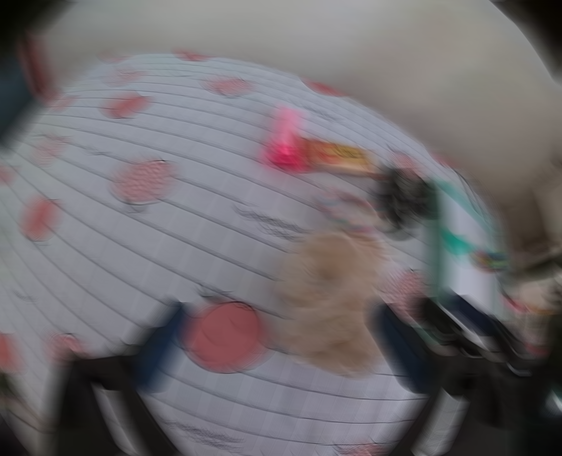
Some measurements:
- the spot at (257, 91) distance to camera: 11.8 inches.
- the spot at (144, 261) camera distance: 6.6 inches.
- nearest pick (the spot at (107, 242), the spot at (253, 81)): The spot at (107, 242).
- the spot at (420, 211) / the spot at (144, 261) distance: 12.6 inches.
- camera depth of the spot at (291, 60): 15.0 inches.
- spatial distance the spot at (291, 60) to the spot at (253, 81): 6.4 inches.
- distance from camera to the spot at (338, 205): 9.3 inches.
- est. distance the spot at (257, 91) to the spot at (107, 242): 11.9 inches.
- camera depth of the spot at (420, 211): 9.4 inches.
